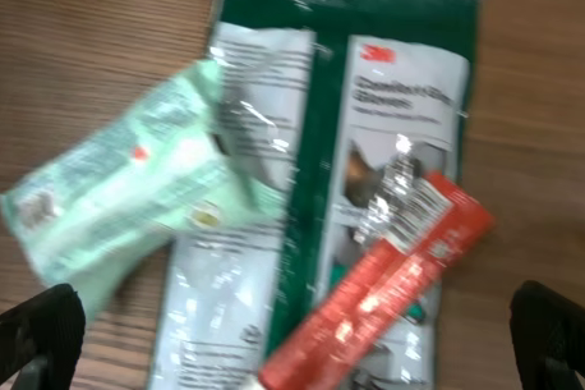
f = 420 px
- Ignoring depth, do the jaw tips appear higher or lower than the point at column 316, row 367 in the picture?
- higher
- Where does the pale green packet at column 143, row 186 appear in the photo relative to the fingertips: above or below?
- above
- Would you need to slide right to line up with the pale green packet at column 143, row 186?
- no
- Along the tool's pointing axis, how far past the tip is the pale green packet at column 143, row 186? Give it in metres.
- 0.081 metres
